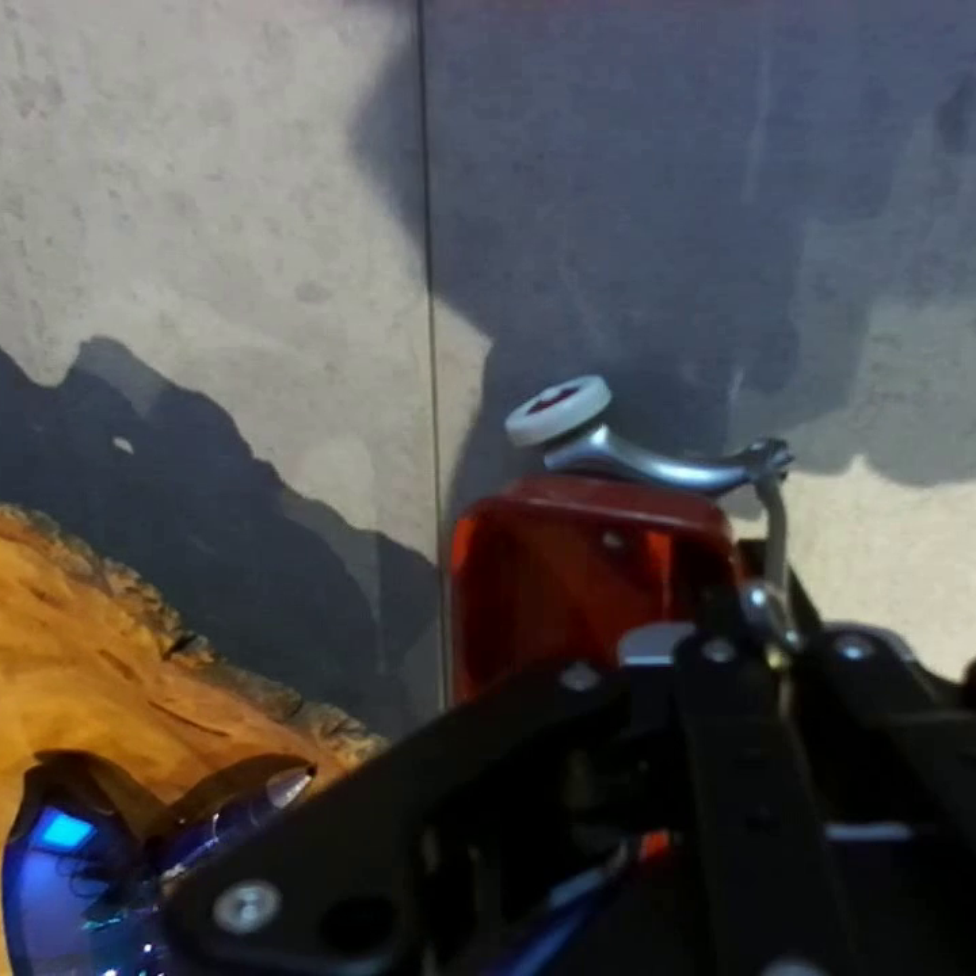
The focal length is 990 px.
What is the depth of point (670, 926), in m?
0.08
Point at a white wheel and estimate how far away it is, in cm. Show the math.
Location: (564, 408)
Edge pixels: (508, 435), (606, 386)
Span in pixels = sqrt((606 - 508)**2 + (435 - 386)**2) = 110 px
True span ~ 1.9 cm
Distance = focal length * true span / span in pixels = 990 * 1.9 / 110 = 17.1 cm
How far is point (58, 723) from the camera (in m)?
0.28
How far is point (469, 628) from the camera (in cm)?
17.0
